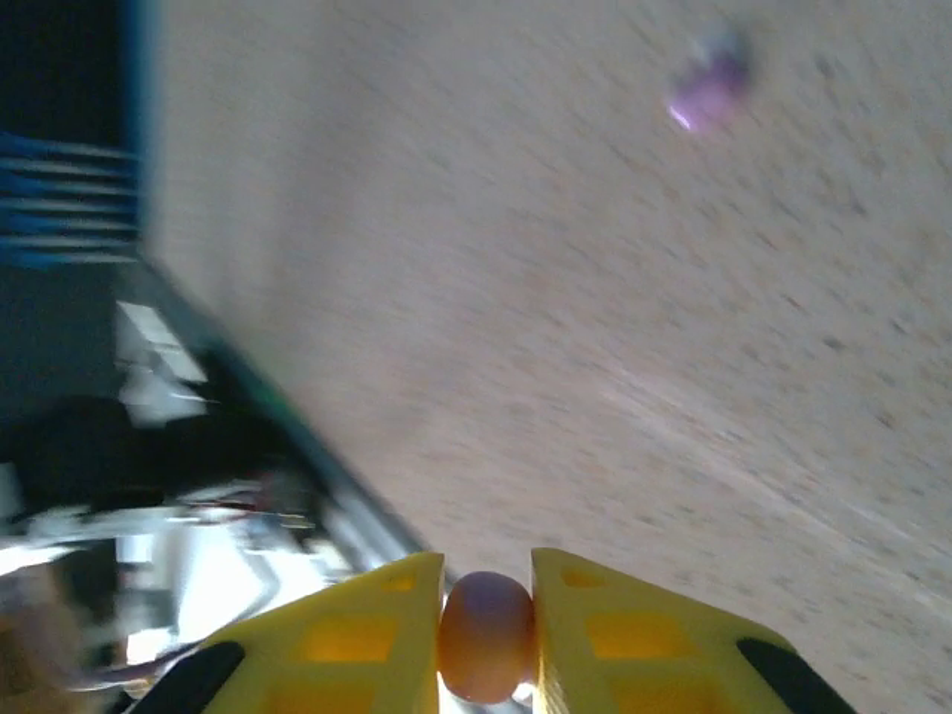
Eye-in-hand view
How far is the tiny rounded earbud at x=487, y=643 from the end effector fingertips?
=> 1.3 cm
